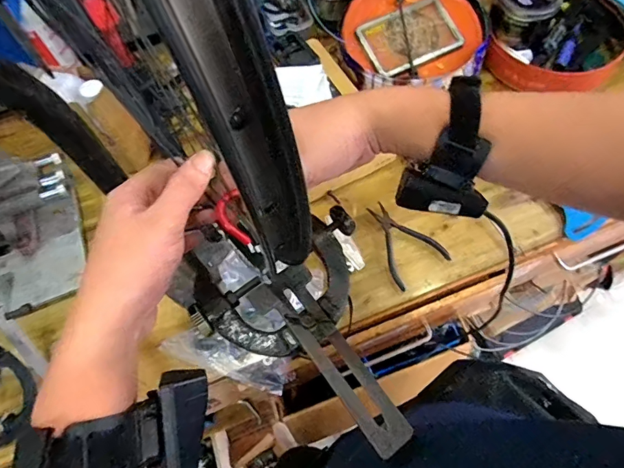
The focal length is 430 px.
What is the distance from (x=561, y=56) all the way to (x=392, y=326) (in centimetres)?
66.9

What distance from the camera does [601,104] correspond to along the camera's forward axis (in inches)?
10.80

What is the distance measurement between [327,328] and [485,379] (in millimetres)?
194

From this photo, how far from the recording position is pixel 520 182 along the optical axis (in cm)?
31.1

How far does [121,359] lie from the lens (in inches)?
10.17

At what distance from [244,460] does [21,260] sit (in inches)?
32.33

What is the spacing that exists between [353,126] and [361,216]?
1.441 feet

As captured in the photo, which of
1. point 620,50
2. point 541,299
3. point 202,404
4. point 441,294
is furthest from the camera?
point 541,299

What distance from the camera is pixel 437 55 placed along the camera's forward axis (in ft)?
2.730

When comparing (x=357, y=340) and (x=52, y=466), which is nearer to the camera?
(x=52, y=466)

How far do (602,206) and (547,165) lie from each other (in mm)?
48

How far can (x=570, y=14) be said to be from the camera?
91.0cm

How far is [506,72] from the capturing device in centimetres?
85.7

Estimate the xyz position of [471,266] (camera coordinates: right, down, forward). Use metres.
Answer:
(0.269, 0.056, 0.710)

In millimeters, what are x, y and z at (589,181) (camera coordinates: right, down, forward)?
(189, -36, 284)

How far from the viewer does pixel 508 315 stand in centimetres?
103.0

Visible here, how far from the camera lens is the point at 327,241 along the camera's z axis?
353mm

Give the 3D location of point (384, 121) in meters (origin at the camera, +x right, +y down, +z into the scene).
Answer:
(0.052, -0.079, 0.303)

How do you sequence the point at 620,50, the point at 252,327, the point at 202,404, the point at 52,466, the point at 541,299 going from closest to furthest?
the point at 52,466 < the point at 202,404 < the point at 252,327 < the point at 620,50 < the point at 541,299

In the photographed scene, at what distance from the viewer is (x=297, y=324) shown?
32.5 centimetres

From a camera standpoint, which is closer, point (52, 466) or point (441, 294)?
point (52, 466)

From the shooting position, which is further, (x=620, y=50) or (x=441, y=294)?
(x=620, y=50)
